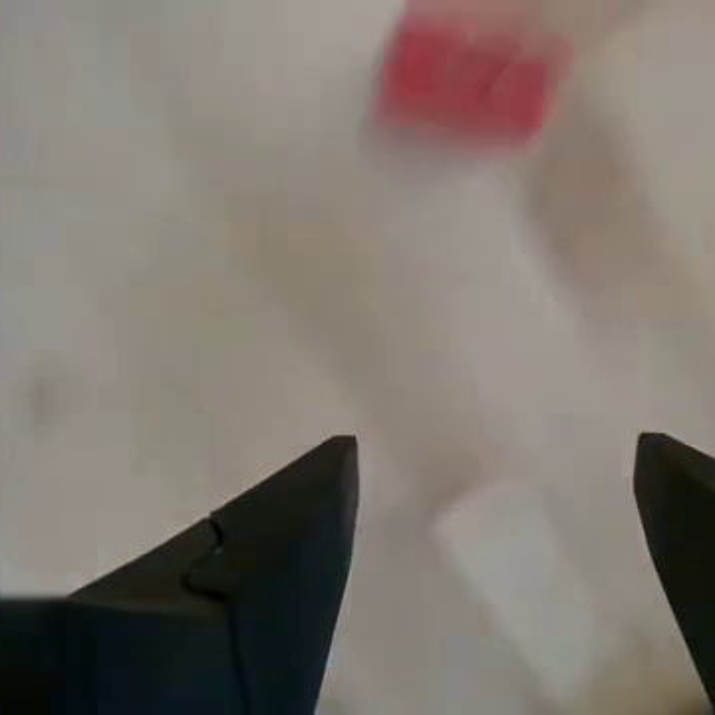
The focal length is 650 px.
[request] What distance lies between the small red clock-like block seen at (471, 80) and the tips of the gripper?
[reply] About 110 mm
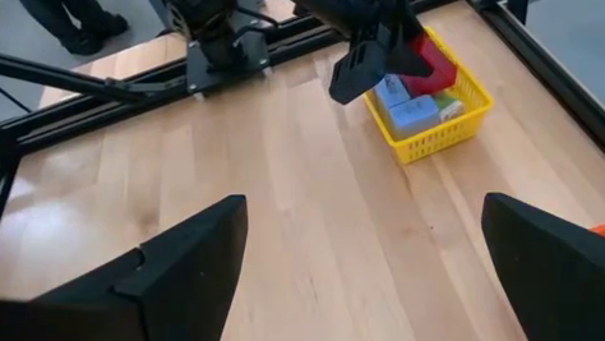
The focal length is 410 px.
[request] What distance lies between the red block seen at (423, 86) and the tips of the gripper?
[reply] About 345 mm
